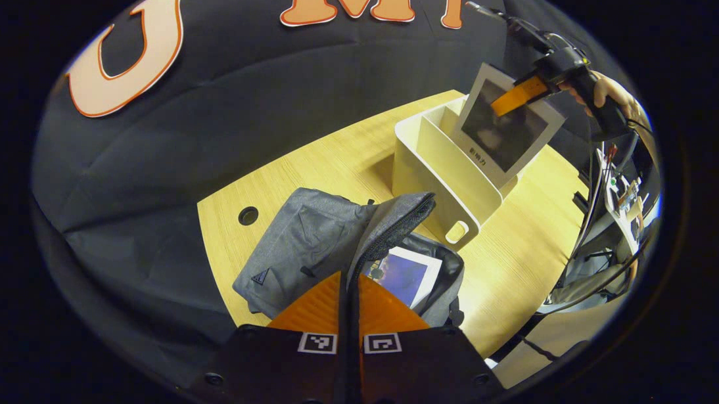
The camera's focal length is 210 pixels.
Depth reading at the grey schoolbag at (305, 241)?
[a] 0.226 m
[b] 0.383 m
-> b
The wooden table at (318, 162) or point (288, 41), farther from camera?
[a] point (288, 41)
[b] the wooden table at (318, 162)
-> b
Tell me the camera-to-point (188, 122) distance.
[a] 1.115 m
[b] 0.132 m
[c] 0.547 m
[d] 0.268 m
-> d
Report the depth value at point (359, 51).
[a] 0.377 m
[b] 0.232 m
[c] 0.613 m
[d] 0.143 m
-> a
